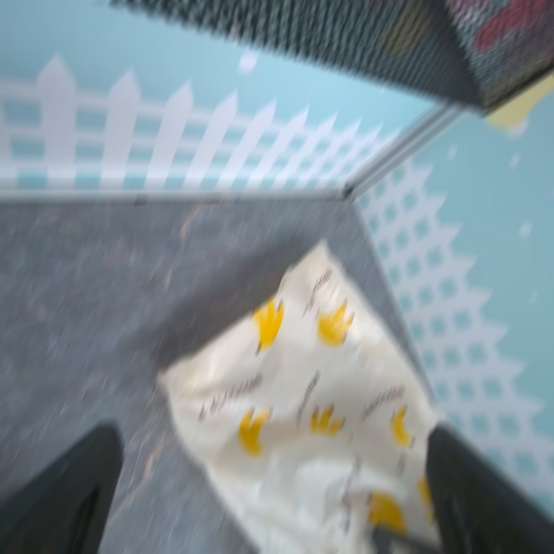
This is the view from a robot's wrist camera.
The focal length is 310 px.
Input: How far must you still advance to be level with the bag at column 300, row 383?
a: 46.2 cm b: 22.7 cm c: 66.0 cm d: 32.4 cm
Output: b: 22.7 cm
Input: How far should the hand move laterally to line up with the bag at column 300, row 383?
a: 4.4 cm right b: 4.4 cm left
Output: a: 4.4 cm right
